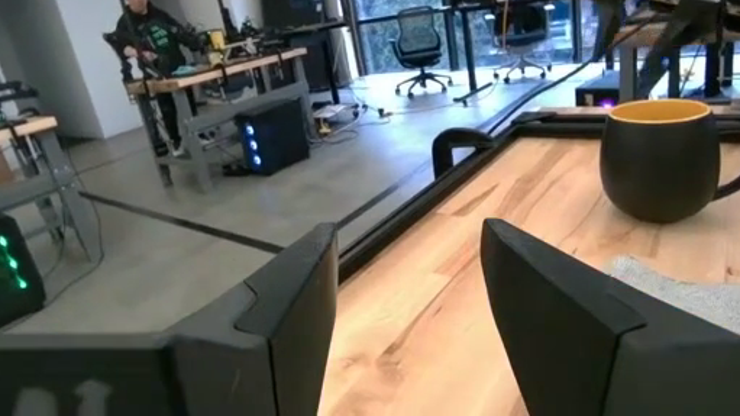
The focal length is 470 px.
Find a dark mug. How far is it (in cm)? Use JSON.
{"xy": [659, 142], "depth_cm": 42.4}
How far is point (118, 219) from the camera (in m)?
2.833
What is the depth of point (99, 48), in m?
4.423
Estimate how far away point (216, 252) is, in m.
2.199
